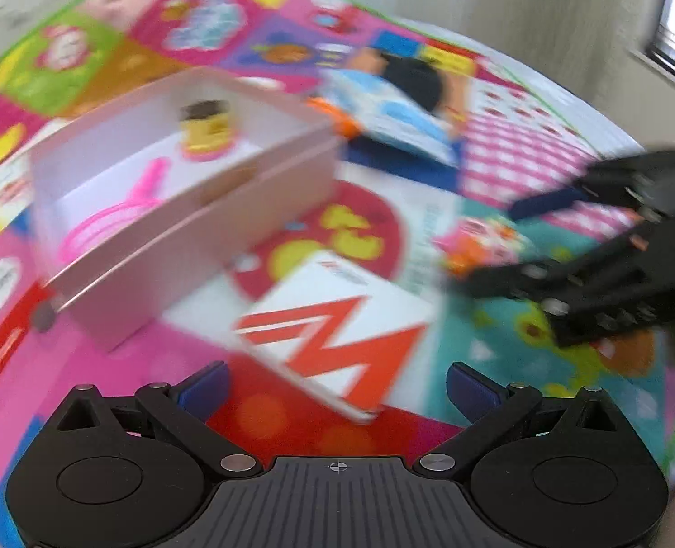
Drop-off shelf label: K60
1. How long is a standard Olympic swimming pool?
50 metres
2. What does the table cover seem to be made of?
Fabric or soft plastic
3. distance from camera to the blue wipes pack at column 391, row 115?
24.1 cm
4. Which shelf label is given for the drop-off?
The drop-off shelf label is K60.
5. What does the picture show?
A robot's black gripper reaches over a table with a colourful patterned cover and various small items, while another black gripper comes in from the right.
6. Report the depth value at the point at column 124, row 206.
20.6 cm
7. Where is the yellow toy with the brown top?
It is in the pink open box.
